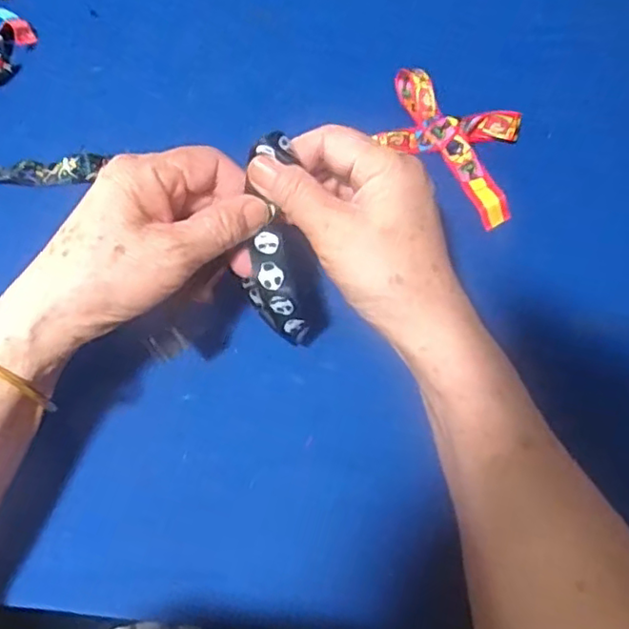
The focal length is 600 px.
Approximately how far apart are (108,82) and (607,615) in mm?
475

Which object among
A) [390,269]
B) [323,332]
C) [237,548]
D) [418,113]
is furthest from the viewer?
[418,113]

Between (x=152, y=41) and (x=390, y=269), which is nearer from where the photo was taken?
(x=390, y=269)

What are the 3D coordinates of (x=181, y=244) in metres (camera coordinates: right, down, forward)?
(-0.065, -0.034, 0.292)

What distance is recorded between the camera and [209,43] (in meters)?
0.478

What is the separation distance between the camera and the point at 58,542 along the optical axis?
0.356 meters

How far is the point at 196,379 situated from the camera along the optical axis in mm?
384

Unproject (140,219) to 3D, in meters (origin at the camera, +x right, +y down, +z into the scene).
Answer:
(-0.084, -0.046, 0.287)

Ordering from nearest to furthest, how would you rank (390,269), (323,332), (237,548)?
(390,269), (237,548), (323,332)

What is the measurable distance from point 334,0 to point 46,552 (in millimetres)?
457

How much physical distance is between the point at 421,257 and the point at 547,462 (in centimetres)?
11.5

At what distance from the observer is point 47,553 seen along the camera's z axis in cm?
35.4

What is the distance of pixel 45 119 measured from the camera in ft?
1.483

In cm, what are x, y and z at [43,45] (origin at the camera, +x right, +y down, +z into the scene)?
(-21.4, -21.3, 47.3)

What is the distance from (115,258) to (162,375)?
0.124 meters

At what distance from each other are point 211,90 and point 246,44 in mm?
51

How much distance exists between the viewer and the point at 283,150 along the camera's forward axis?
0.310m

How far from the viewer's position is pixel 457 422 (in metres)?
0.298

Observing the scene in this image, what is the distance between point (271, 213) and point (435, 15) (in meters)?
0.273

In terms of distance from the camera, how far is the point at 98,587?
0.351 metres

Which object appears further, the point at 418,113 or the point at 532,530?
the point at 418,113

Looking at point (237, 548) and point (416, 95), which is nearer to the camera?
point (237, 548)

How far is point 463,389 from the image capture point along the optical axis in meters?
0.290
